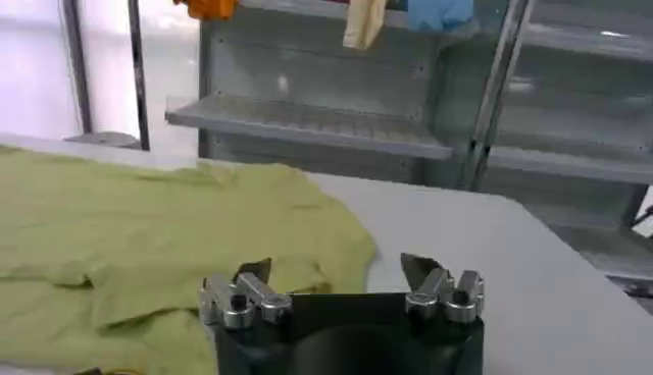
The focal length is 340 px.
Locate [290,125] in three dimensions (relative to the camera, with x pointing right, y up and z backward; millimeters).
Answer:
(-127, 216, -1070)

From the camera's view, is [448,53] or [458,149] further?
[448,53]

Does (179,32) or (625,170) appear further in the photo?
(179,32)

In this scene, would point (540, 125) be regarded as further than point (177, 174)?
Yes

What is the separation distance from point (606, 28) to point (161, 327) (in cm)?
164.9

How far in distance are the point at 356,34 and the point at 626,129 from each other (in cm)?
123.5

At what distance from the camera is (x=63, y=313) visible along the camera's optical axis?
22.4 centimetres

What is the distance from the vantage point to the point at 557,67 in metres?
1.258

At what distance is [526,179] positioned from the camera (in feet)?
4.508

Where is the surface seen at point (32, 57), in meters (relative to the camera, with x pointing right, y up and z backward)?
(-1.421, 0.650, -1.595)

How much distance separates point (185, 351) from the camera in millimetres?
209

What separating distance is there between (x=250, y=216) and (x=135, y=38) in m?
0.768

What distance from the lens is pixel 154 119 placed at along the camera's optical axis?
1.104 meters

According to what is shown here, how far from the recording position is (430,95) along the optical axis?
1.329 m

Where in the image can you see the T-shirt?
(153, 234)

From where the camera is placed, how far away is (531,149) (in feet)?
3.893

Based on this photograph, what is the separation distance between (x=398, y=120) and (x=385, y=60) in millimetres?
234

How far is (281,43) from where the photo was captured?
4.209 feet
